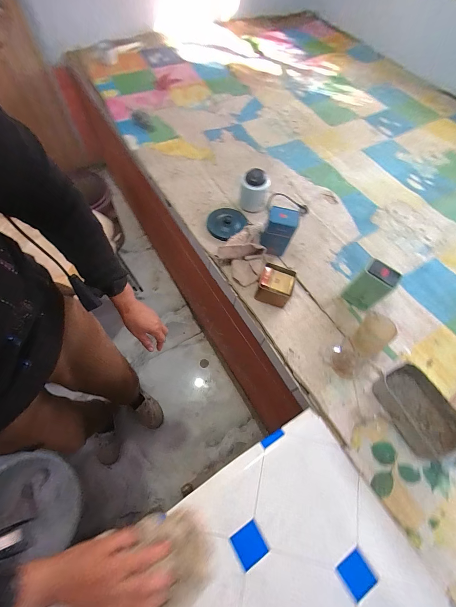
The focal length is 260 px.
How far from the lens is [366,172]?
1.124 metres

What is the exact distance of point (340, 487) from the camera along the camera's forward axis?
0.471m

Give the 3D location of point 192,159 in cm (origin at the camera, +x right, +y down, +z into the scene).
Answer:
(-13.5, -55.0, 101.2)

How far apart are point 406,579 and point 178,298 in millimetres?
1253

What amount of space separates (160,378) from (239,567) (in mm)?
947

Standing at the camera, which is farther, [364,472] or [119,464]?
[119,464]

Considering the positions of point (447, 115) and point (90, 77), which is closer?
point (90, 77)

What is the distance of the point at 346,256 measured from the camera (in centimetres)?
86.8

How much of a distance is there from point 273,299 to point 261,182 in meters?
0.402

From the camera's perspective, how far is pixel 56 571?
0.351 metres

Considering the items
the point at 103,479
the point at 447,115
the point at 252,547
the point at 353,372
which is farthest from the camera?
the point at 447,115

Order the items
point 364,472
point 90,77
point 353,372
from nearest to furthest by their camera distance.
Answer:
point 364,472, point 353,372, point 90,77

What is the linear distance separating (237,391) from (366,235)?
0.861 m

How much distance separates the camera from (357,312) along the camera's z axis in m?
0.767

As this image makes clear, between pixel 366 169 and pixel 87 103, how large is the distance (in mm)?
1454

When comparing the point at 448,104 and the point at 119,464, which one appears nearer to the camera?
the point at 119,464

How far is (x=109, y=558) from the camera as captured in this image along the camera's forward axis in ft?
1.223

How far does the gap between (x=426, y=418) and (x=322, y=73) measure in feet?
5.620

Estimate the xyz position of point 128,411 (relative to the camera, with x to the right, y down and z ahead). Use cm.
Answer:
(-43.9, 47.9, 117.2)

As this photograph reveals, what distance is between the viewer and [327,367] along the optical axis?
2.240 feet

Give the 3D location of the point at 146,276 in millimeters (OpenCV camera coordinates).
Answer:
(-443, -144, 1433)

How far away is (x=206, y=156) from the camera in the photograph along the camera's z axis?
1.023 m

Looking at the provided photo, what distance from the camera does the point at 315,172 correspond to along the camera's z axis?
106.6 centimetres
